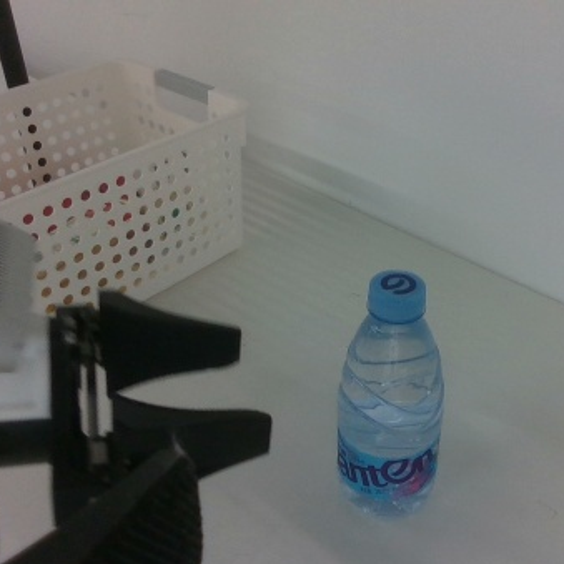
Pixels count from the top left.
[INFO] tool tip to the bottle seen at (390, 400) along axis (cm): 27.1
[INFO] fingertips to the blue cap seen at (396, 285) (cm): 27.9
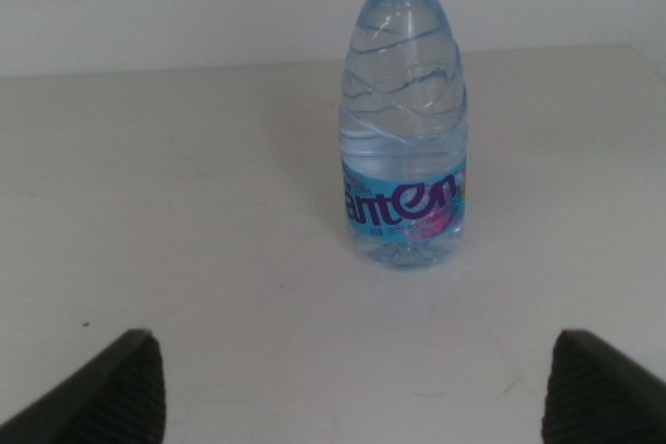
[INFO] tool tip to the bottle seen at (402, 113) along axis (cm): 20.7
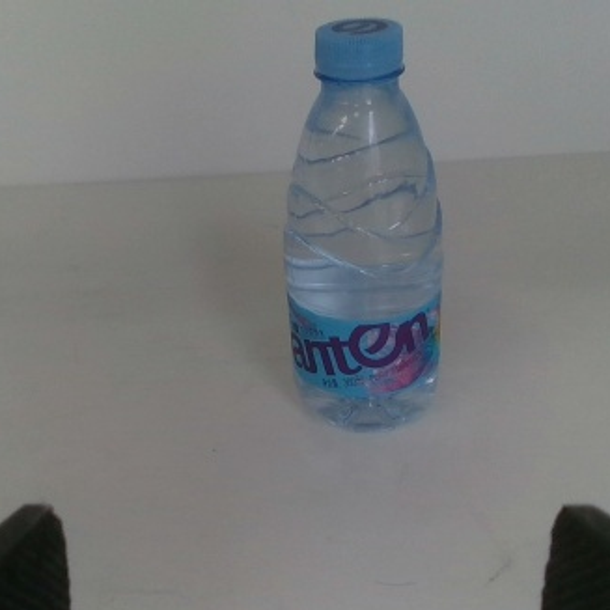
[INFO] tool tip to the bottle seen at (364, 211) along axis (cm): 20.5
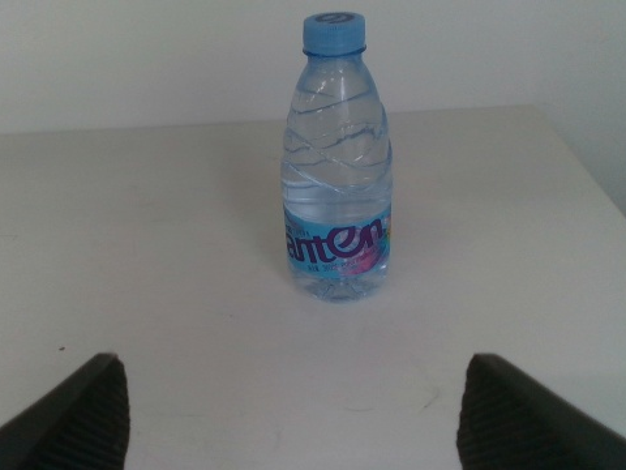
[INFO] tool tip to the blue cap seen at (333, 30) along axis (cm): 19.8
